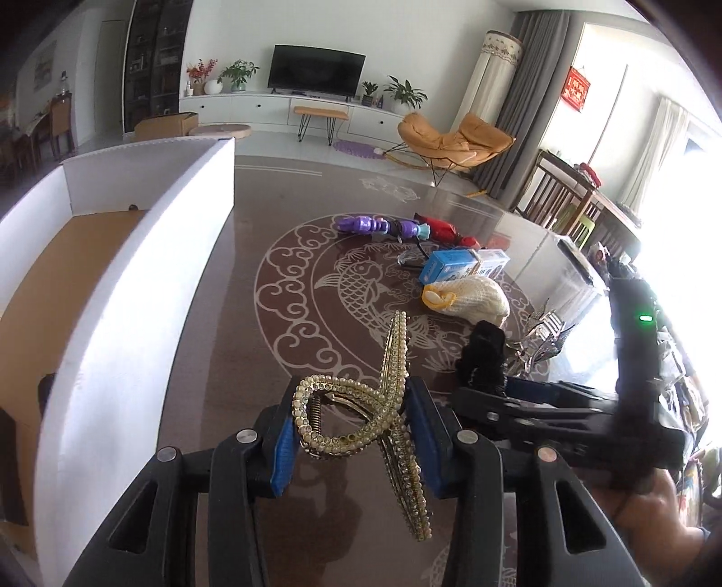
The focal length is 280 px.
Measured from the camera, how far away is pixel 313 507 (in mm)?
146

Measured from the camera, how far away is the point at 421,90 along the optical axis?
2082 mm

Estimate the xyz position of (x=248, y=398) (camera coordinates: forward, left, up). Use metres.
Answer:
(0.185, 0.076, -0.062)

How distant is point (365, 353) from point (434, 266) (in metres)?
0.124

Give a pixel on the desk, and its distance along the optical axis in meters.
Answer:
[253, 252], 0.285 meters

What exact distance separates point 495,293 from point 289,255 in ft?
0.741

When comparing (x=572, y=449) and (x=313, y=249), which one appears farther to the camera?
(x=313, y=249)

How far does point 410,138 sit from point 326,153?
2.291ft

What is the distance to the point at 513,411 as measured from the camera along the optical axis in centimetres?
14.2

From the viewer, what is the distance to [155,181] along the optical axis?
0.879 feet

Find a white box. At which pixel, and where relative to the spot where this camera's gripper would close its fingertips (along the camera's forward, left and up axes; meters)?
(135,289), offset (-0.006, 0.127, 0.049)

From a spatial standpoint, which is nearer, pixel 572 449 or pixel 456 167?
pixel 572 449

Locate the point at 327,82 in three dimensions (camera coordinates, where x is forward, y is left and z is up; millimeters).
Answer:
(2015, 254, 2266)

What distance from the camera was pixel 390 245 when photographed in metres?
0.351

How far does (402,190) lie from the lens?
0.490 metres

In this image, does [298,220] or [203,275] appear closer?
[203,275]

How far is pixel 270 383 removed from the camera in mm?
197

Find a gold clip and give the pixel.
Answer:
(361,422)

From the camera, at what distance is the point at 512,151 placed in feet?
6.267

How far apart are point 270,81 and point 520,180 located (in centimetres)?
258.6
